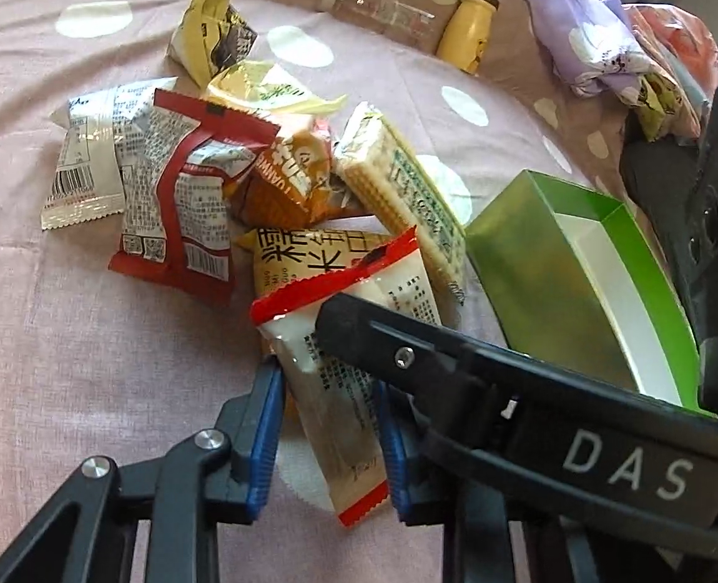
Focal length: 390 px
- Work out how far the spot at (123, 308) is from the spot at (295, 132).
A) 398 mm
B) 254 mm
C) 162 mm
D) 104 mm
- D
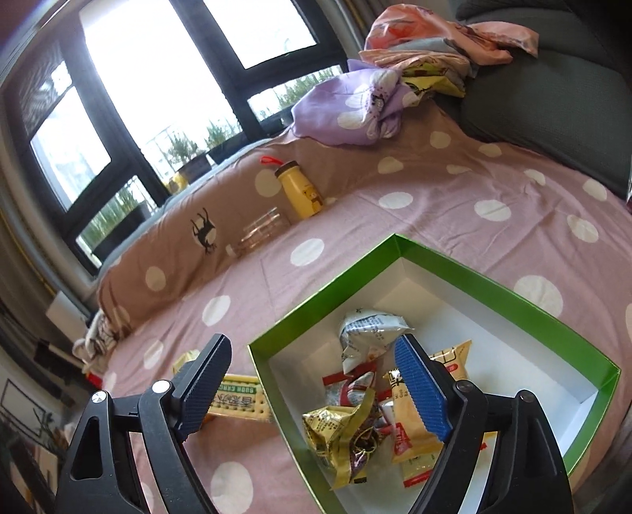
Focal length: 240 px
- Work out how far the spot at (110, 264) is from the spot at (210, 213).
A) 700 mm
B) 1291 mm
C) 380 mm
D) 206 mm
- C
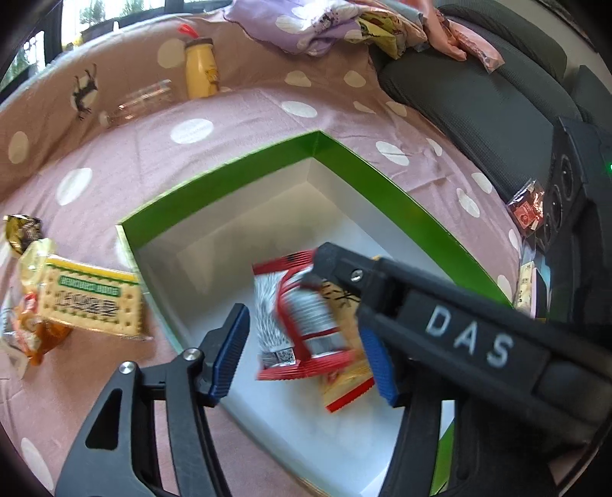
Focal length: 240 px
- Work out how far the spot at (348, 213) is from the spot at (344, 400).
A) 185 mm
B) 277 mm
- A
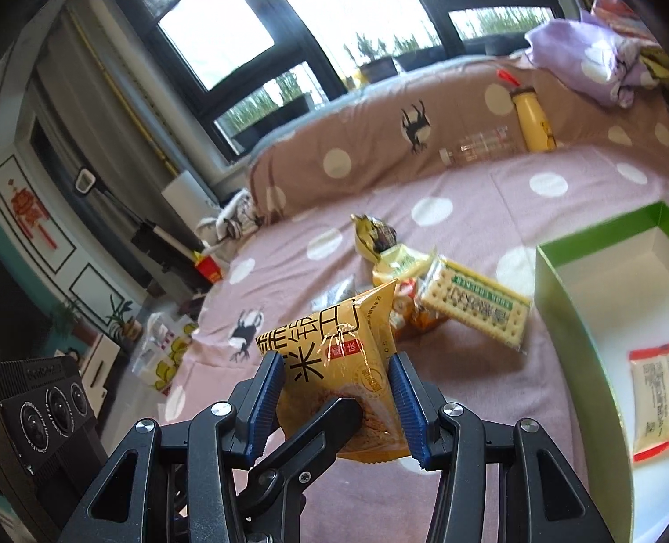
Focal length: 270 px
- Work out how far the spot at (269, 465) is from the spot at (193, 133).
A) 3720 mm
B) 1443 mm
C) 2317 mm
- B
